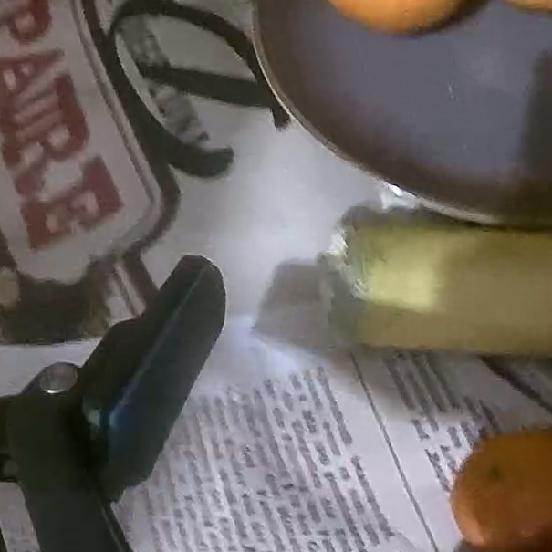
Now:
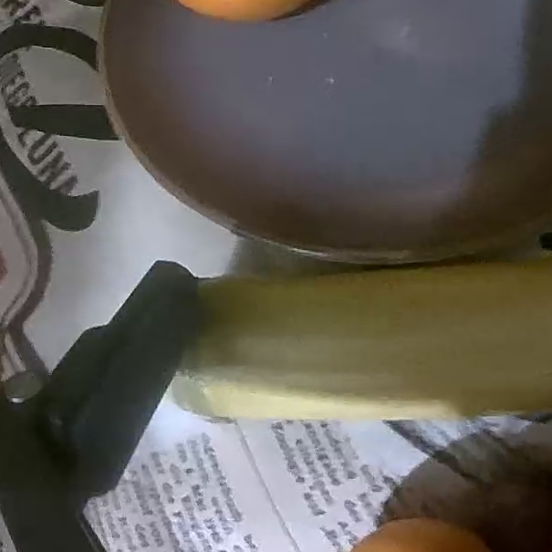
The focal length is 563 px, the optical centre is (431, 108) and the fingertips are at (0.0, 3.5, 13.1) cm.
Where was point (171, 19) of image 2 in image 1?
[323, 15]
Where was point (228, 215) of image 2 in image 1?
[380, 176]
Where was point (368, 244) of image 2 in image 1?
[487, 213]
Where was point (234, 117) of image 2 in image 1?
[373, 105]
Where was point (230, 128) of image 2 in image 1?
[371, 112]
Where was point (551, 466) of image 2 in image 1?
out of view
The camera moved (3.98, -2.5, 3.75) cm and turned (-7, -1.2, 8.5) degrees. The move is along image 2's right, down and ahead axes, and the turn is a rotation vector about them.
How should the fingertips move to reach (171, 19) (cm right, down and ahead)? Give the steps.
Same point in image 1: (323, 15)
Lens distortion: too large to triangulate
Depth ≈ 17.5 cm
Right of the camera ≈ -8.8 cm
Down from the camera ≈ -3.0 cm
Offset = (right, down, depth) - fingertips = (-8.8, -3.0, 17.5) - (0.0, 3.5, 13.1) = (-8.8, -6.5, 4.4) cm
Between the fingers? no
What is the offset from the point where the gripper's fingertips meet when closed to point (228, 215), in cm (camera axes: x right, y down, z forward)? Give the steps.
Same point in image 1: (380, 176)
Lens distortion: significant, but it mostly cancels in the depth
Without the rotation = (380, 176) rotated by (7, 1.2, -8.5) degrees = (398, 113)
Parallax in x = 398 - 228 = 170 px
Pixels from centre = 398 - 431 = -33 px
Depth = (focal length × move right - pixels from centre × move ahead) / parallax = (563 × 3.98 - (-33) × 3.75) / 170 = (2240.74 - (-123.75)) / 170 = 2364.49 / 170 = 13.9 cm
Right of the camera ≈ -5.3 cm
Down from the camera ≈ 2.8 cm
Offset = (right, down, depth) - fingertips = (-5.3, 2.8, 13.9) - (0.0, 3.5, 13.1) = (-5.3, -0.7, 0.8) cm
Between the fingers? no
